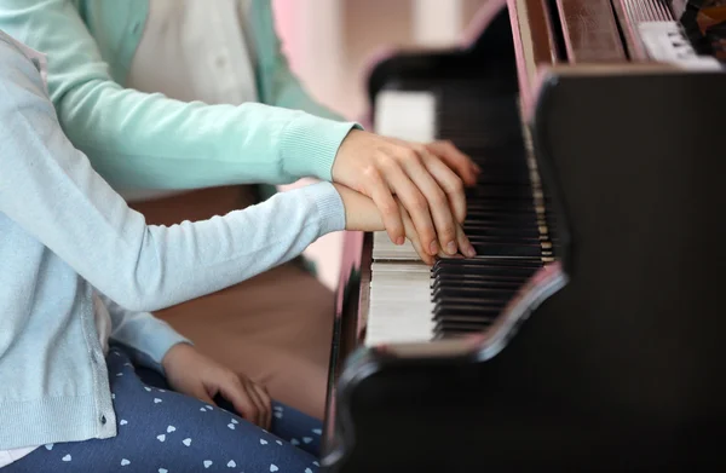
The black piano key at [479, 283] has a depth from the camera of 1.45m.
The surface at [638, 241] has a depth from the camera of 1.23m.
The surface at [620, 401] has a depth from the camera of 1.27m.
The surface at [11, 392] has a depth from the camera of 1.46m.
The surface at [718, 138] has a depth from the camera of 1.21m.
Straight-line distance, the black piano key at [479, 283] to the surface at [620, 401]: 0.23m.
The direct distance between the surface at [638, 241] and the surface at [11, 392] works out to 0.62m.
